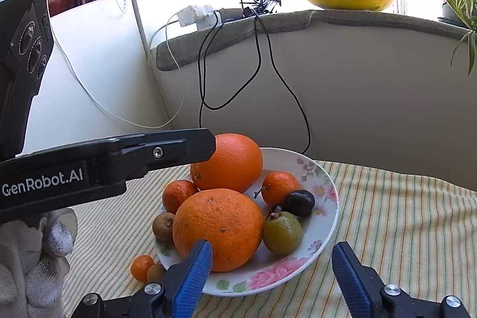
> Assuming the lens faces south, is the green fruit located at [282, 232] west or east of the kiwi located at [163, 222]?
west
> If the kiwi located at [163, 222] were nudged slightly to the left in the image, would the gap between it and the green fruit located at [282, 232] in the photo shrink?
no
